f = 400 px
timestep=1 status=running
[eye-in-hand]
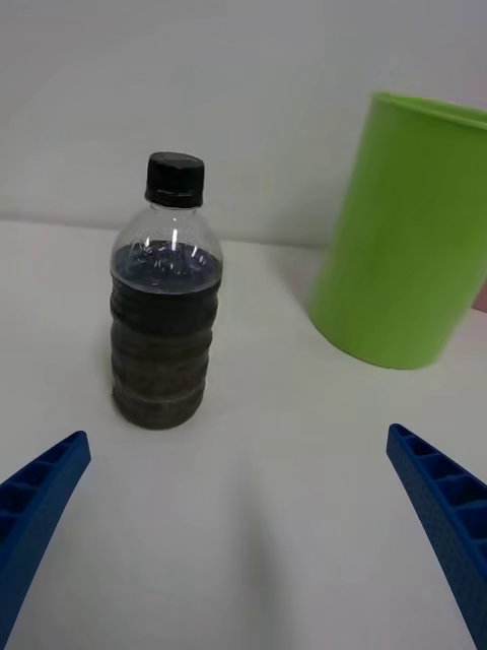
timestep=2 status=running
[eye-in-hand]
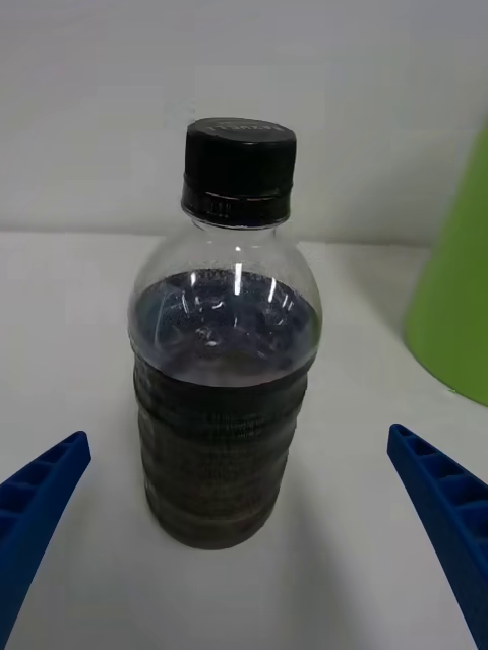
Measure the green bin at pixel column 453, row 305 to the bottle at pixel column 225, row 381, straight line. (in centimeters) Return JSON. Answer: {"estimate_cm": 22.3}
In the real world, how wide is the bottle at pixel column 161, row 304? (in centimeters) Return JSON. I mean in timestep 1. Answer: {"estimate_cm": 6.5}
